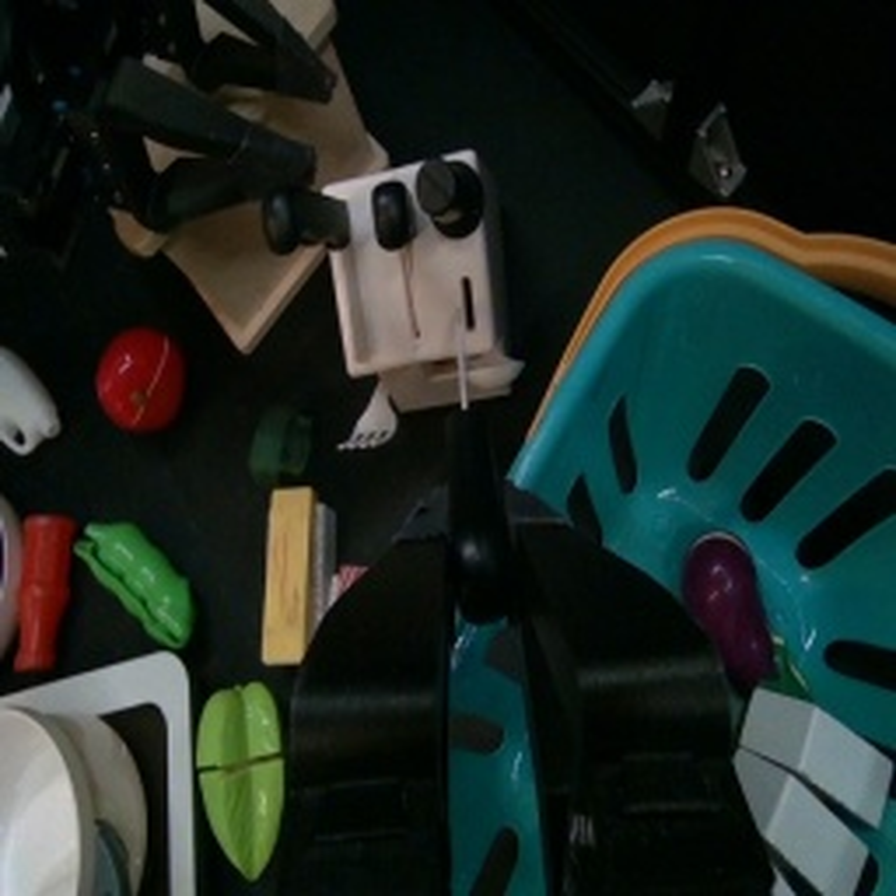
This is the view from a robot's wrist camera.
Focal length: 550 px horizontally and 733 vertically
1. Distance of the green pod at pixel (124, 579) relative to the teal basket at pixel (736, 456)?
35.7 cm
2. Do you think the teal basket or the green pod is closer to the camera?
the teal basket
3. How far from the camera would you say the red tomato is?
34.7 cm
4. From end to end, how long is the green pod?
8.7 cm
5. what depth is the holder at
23.9 cm
